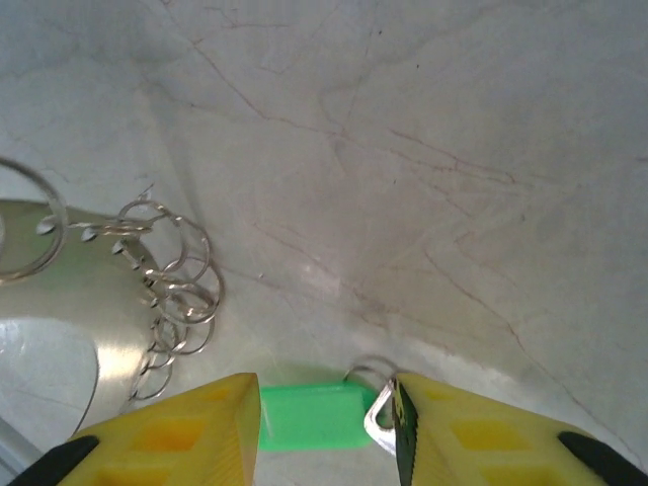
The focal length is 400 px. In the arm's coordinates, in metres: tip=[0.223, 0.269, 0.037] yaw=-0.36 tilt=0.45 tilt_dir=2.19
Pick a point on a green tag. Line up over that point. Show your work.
Green tag: at (307, 417)
Where the gripper would land: (358, 345)
Offset right in the picture ≈ -0.015 m
Offset up in the picture ≈ -0.024 m
Picture right, in the arm's axes = (cos(yaw), sin(yaw)) = (cos(-0.36), sin(-0.36)) = (0.936, -0.352)
Picture up, in the arm's axes = (-sin(yaw), cos(yaw)) = (0.352, 0.936)
Move = offset right × picture right + offset up × picture up = -0.015 × (0.936, -0.352) + (-0.024) × (0.352, 0.936) = (-0.022, -0.017) m
Goal = tip + move = (0.223, 0.269) + (-0.022, -0.017) = (0.201, 0.252) m
Distance to move = √((-0.022)² + (-0.017)²) = 0.028 m
Lined up before moving (within 0.02 m)? 0.028 ≥ 0.02, so no
